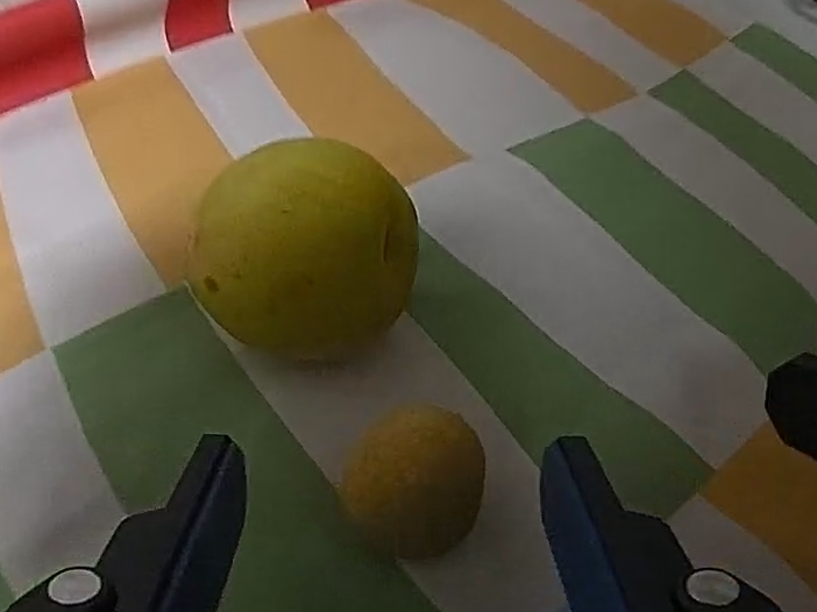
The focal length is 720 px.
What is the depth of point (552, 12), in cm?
29.2
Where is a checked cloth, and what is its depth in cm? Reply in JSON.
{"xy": [693, 225], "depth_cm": 20.6}
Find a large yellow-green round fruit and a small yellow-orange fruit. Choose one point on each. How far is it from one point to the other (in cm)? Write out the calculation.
Large yellow-green round fruit: pixel (305, 250), depth ≈ 13.9 cm
Small yellow-orange fruit: pixel (413, 481), depth ≈ 12.4 cm
Offset in the image plane ≈ 4.6 cm
Depth offset = 13.9 - 12.4 = 1.5 cm
Total distance = sqrt(offset in the image plane^2 + depth offset^2) = sqrt(4.6^2 + 1.5^2) = 4.8 cm
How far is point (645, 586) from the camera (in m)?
0.077
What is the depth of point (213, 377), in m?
0.161
